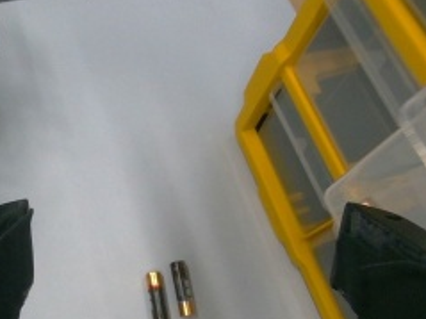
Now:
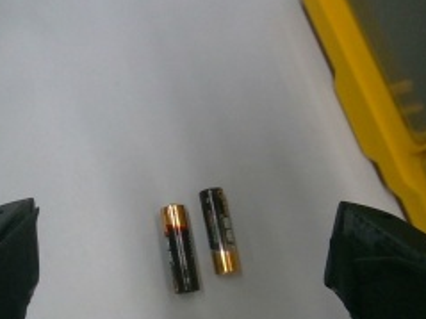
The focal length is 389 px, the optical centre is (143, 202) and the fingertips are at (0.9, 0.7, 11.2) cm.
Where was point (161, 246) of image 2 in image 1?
[145, 298]
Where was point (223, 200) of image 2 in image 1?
[185, 268]
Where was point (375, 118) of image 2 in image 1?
[280, 216]
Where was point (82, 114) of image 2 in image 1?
[96, 212]
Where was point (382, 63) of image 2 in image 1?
[283, 181]
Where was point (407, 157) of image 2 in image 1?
[299, 242]
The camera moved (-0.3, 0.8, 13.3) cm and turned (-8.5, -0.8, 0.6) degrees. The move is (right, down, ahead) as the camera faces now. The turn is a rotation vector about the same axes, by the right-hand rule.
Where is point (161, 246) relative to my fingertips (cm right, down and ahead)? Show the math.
Match in image 1: (145, 298)
Lens distortion: small
With the camera's turn undone = (145, 298) rotated by (8.5, 0.8, -0.6) degrees = (151, 238)
Shift in x = 151 - 161 = -10 px
Pixels from centre = 151 - 143 = 8 px
Depth = (focal length * move right - pixels from centre * move ahead) / shift = (389 * (-0.3) - 8 * 13.3) / (-10) = (-116.7 - 106.4) / (-10) = -223.1 / (-10) = 22.3 cm
Right of the camera = (x - centre x) * depth / focal length = (161 - 143) * 22.3 / 389 = 1.0 cm
Down from the camera = (y - centre y) * depth / focal length = (246 - 202) * 22.3 / 389 = 2.5 cm
From the fingertips = (right, down, depth) - fingertips = (1.0, 2.5, 22.3) - (0.9, 0.7, 11.2) = (0.1, 1.8, 11.1) cm
Between the fingers? no
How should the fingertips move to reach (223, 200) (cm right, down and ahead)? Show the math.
Match in image 1: (185, 268)
Lens distortion: small
With the camera's turn undone = (185, 268) rotated by (8.5, 0.8, -0.6) degrees = (190, 209)
Shift in x = 190 - 223 = -33 px
Pixels from centre = 190 - 143 = 47 px
Depth = (focal length * move right - pixels from centre * move ahead) / shift = (389 * (-0.3) - 47 * 13.3) / (-33) = (-116.7 - 625.1) / (-33) = -741.8 / (-33) = 22.5 cm
Right of the camera = (x - centre x) * depth / focal length = (223 - 143) * 22.5 / 389 = 4.6 cm
Down from the camera = (y - centre y) * depth / focal length = (200 - 202) * 22.5 / 389 = -0.1 cm
From the fingertips = (right, down, depth) - fingertips = (4.6, -0.1, 22.5) - (0.9, 0.7, 11.2) = (3.7, -0.8, 11.3) cm
Between the fingers? no
